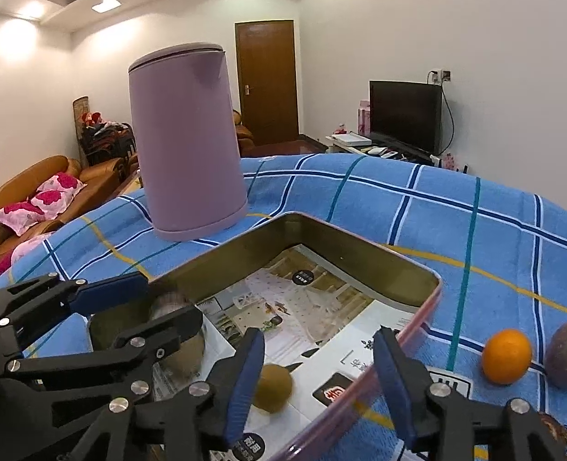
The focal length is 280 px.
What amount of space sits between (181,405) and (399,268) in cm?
16.6

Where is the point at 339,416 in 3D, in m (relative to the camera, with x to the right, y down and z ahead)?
(0.022, 0.080, 0.101)

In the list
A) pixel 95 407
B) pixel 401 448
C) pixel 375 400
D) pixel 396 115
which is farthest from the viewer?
pixel 396 115

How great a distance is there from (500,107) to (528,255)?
52.87 inches

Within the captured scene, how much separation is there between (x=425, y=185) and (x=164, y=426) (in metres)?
0.317

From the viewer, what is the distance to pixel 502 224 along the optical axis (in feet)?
0.742

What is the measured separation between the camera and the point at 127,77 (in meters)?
3.213

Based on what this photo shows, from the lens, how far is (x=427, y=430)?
5.2 centimetres

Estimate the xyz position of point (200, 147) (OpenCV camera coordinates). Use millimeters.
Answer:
(-93, -93, 294)

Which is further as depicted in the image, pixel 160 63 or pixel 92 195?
pixel 92 195

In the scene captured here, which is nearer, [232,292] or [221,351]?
[221,351]

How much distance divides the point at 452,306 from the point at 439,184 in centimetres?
15.3

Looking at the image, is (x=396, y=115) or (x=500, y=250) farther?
(x=396, y=115)

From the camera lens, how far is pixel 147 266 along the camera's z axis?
0.919ft

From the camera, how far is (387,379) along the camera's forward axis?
0.278ft

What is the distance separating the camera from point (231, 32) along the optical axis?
11.015 feet

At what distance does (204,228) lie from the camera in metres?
0.329

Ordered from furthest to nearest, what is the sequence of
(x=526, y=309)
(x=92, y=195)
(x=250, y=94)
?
(x=250, y=94), (x=92, y=195), (x=526, y=309)

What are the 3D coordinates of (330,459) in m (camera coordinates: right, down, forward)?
(0.021, 0.117, 0.109)

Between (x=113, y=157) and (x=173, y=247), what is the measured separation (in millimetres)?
3756

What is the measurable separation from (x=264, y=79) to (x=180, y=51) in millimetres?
4127

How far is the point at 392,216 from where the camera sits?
0.896 ft

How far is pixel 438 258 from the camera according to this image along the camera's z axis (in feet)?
0.742
